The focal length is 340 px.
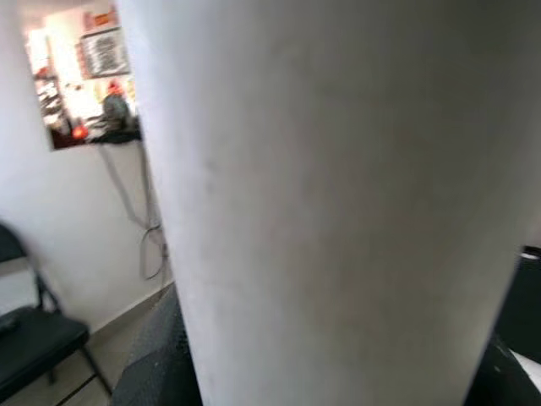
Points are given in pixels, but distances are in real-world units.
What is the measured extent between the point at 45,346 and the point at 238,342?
41.58 inches

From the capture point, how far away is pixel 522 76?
41 millimetres

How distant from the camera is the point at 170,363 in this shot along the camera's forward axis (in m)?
0.062

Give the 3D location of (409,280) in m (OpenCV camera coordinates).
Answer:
(0.020, 0.012, 0.049)

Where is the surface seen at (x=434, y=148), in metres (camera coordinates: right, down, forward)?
(0.020, -0.006, 0.043)

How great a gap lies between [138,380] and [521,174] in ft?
0.228

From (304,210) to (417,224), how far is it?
0.61 inches

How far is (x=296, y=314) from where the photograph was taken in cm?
5.2

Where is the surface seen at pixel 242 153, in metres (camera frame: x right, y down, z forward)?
(-0.004, -0.006, 0.045)

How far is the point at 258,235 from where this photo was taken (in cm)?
4.9

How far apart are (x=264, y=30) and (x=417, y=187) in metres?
0.027

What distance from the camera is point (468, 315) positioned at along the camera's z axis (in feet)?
0.181

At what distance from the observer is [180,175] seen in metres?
0.052

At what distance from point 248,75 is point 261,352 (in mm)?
43

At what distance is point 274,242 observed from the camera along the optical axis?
0.049 meters

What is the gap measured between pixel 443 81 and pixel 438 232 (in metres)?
0.020

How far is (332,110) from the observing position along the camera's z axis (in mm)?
41

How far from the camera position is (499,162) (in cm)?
4.5
